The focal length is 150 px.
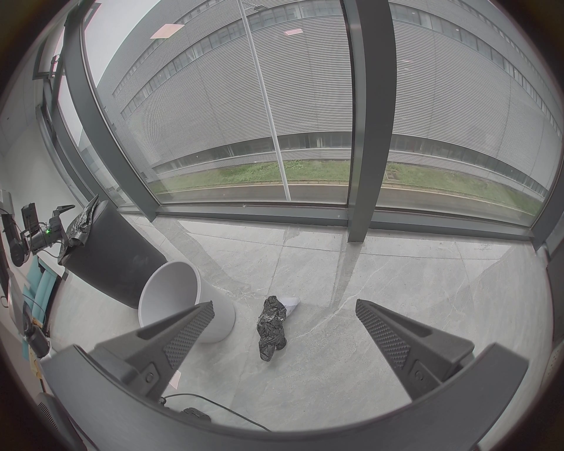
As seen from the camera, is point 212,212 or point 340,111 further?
point 212,212

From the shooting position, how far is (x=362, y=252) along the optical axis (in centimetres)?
53.7

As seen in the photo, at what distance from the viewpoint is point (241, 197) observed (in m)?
0.789

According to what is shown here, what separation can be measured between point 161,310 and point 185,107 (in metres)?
0.751

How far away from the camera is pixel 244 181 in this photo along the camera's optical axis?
0.700 meters

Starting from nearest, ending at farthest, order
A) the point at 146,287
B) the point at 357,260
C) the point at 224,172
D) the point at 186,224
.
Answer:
1. the point at 146,287
2. the point at 357,260
3. the point at 224,172
4. the point at 186,224

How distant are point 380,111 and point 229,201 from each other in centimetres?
79.7

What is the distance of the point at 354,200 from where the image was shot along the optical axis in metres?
0.457

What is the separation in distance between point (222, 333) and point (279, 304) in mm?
205

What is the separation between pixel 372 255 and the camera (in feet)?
1.706

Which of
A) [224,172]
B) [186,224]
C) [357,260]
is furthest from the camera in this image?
[186,224]

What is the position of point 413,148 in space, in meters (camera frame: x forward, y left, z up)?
(0.373, -0.438, 0.258)

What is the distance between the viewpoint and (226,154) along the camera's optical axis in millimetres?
602

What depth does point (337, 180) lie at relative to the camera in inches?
22.46

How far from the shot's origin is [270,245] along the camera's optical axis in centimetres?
65.4

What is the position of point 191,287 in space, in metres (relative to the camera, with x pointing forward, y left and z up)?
(0.448, 0.302, -0.205)

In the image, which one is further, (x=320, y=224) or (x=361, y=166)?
(x=320, y=224)

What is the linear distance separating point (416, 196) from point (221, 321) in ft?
2.739

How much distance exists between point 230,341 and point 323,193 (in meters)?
0.666

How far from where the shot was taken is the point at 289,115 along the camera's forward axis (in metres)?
0.432

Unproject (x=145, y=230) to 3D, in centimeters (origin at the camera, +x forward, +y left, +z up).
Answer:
(100.1, 111.5, -3.4)

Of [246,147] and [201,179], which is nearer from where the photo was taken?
[246,147]

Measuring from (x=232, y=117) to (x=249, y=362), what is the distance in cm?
82.4
